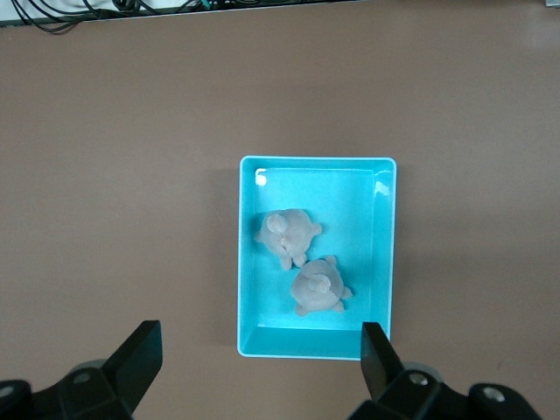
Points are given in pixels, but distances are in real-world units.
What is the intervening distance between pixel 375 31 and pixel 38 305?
0.83 meters

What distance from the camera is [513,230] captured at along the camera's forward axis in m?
0.62

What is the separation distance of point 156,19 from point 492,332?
85.7cm

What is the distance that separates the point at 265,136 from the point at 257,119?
0.112 feet

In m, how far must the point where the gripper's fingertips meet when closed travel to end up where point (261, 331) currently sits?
0.49

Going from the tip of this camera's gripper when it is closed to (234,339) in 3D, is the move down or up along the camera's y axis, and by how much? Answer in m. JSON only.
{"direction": "down", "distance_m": 0.179}

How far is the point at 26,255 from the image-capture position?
0.65 m

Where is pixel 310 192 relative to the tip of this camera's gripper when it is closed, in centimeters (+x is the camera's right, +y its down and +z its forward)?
(6.1, -10.1, 46.5)

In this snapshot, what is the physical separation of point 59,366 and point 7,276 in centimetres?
20.4

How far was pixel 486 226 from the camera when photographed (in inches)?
24.38

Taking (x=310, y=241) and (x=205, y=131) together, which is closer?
(x=310, y=241)

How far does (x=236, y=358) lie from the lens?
2.125 ft

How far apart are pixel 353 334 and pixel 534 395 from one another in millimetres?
358

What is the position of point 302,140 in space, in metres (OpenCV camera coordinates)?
(0.036, -0.135, 0.626)

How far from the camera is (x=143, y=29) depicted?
0.63 m

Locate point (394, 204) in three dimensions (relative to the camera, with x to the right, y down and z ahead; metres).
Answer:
(0.175, -0.015, 0.533)

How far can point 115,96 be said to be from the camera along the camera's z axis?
0.64 m

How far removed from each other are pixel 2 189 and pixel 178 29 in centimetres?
45.9

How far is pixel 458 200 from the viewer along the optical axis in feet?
2.03

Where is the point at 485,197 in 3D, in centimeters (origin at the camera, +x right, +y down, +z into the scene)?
(37.1, -3.0, 61.7)

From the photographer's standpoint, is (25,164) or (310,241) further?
(25,164)

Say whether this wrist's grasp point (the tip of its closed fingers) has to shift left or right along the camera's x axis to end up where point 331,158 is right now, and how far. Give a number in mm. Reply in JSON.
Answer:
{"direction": "right", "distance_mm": 86}

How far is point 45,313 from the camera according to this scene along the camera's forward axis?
2.158ft

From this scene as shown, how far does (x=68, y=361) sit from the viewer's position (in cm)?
66.0
